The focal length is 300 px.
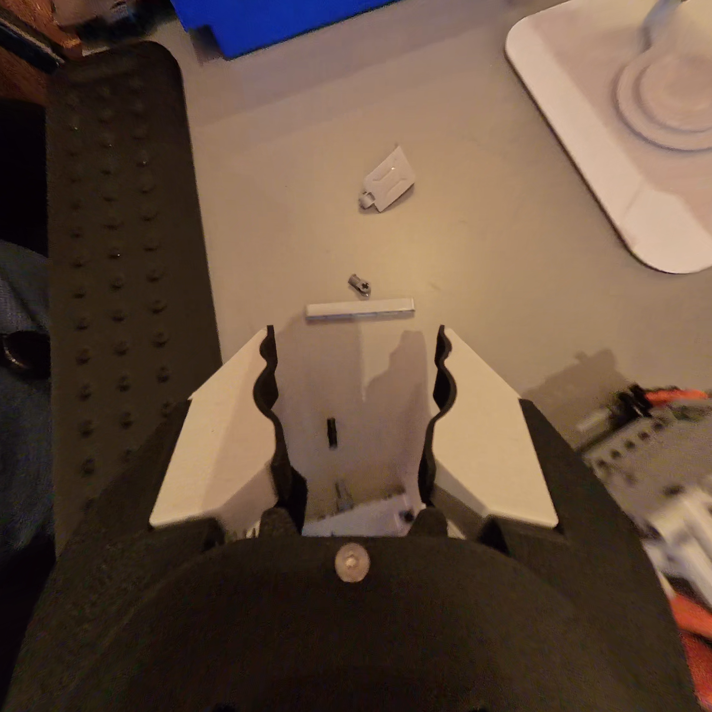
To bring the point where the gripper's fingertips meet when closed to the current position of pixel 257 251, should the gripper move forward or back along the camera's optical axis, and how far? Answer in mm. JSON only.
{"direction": "forward", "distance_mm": 58}

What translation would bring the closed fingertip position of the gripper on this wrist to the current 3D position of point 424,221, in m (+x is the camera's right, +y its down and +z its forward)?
(0.047, -0.078, 0.055)

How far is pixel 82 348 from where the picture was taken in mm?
181

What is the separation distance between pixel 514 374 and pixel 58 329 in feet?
0.925

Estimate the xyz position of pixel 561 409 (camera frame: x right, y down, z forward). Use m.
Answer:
(0.123, 0.032, 0.179)

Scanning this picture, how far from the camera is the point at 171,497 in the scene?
62 millimetres

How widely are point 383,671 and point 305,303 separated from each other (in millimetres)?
184

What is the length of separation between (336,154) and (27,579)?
0.344 m

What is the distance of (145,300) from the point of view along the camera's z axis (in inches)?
7.29

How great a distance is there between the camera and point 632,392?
0.549 ft

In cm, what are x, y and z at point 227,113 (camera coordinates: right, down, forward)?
(-10.1, -19.0, 23.4)

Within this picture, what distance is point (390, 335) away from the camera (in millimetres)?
194

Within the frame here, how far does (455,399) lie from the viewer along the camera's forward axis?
0.294 feet

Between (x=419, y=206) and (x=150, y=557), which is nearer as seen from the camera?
(x=150, y=557)

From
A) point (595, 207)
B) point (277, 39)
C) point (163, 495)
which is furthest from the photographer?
point (277, 39)

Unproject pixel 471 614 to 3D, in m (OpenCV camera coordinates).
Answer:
(0.017, 0.038, 0.044)

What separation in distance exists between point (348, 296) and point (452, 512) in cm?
15.4

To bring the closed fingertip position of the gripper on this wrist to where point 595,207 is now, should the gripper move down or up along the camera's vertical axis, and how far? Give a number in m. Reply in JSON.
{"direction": "up", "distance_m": 0.086}

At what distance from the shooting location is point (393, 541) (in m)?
0.052

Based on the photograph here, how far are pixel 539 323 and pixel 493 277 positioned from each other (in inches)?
1.61

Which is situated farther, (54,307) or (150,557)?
(54,307)

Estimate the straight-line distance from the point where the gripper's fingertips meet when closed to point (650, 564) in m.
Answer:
0.123

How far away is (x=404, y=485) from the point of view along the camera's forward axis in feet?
0.577

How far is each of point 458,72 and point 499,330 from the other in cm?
20.6

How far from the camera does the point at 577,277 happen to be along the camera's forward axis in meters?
0.193

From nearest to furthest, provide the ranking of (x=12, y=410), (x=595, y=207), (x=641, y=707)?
1. (x=641, y=707)
2. (x=12, y=410)
3. (x=595, y=207)

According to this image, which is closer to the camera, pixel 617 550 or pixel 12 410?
pixel 617 550
